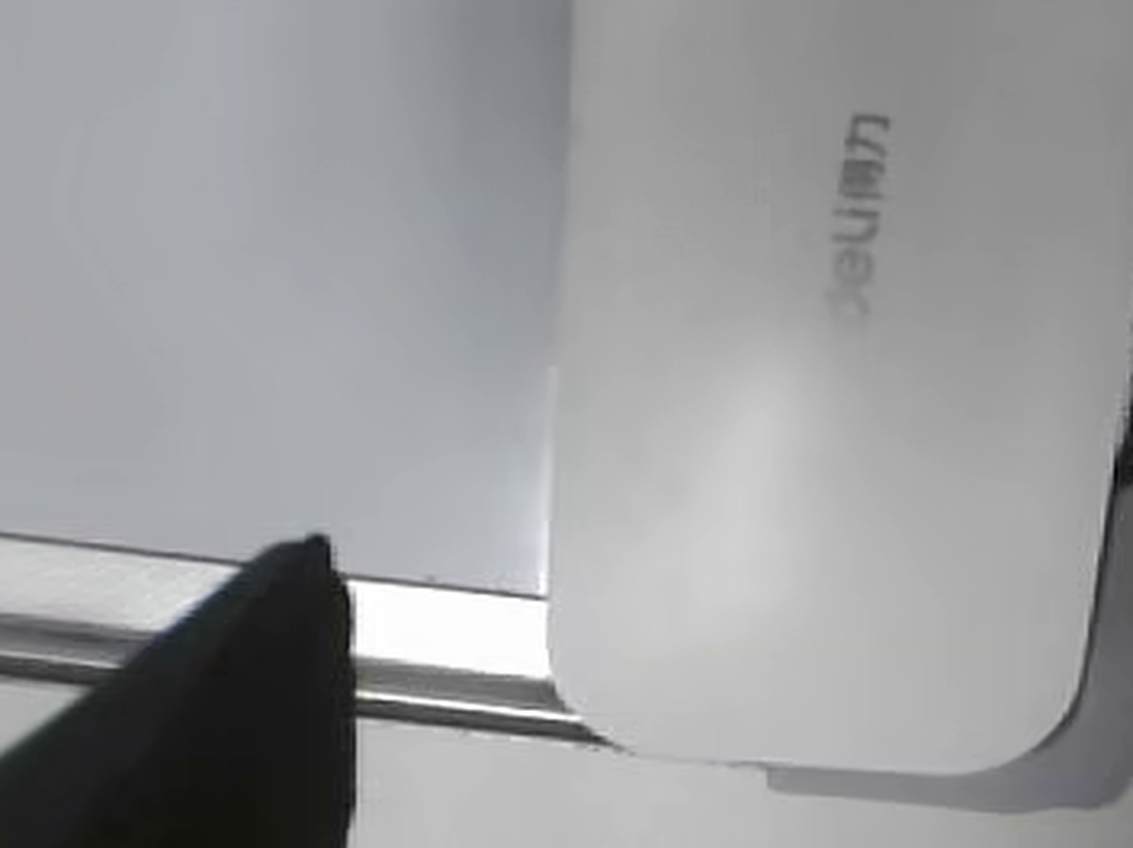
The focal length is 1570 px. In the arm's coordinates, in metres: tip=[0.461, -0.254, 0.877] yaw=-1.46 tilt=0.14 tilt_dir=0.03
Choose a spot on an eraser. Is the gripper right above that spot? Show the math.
Eraser: pixel (858, 178)
Going straight down, the gripper lands at: (764, 322)
Gap right in the image ≈ 0.012 m
Gap up in the image ≈ 0.019 m
Image right, in the arm's axes = (cos(yaw), sin(yaw)) = (cos(-1.46), sin(-1.46)) = (0.111, -0.994)
Image up, in the arm's axes = (-sin(yaw), cos(yaw)) = (0.994, 0.111)
Move = gap right · image right + gap up · image up = 0.012 · (0.111, -0.994) + 0.019 · (0.994, 0.111) = (0.020, -0.010) m
Goal = tip + move = (0.461, -0.254) + (0.020, -0.010) = (0.481, -0.264) m
Distance to move = √(0.020² + (-0.010)²) = 0.022 m
Lined up (within 0.02 m)? 0.022 ≥ 0.02, so no
